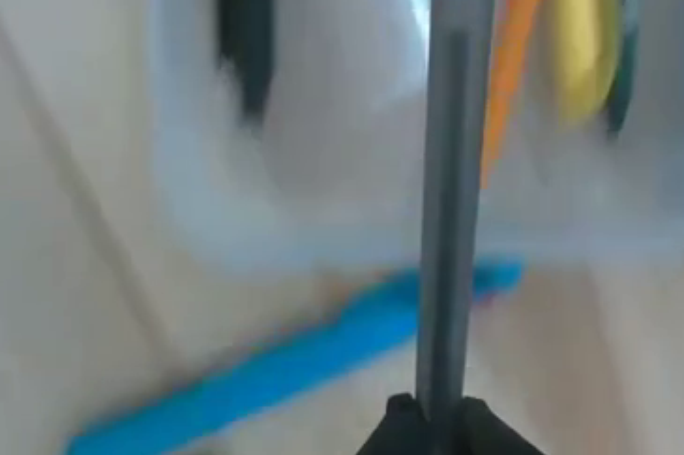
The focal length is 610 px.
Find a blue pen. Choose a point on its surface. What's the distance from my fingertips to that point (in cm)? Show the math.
Where the fingertips would meet: pixel (431, 423), depth ≈ 10.9 cm
Blue pen: pixel (323, 352), depth ≈ 16.5 cm
Forward = object depth − fingertip depth = 16.5 − 10.9 = 5.6 cm
Right of the fingertips ≈ -2.4 cm
Down from the fingertips ≈ -1.0 cm
Total distance = √(forward² + right² + down²) = √(5.6² + (-2.4)² + (-1.0)²) = 6.2 cm
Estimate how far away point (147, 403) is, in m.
0.167
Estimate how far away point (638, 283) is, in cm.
19.5
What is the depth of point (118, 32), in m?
0.145
